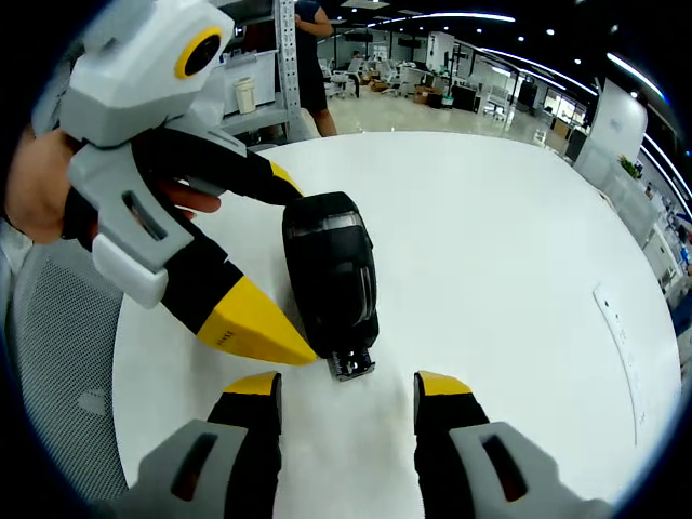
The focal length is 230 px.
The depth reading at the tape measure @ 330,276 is 11.0cm.
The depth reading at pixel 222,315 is 6.8cm.
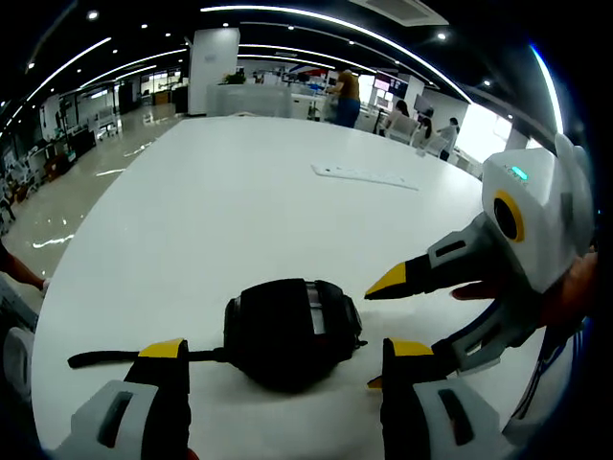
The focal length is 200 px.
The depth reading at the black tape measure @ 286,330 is 9.1cm.
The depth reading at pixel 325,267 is 23.0cm.
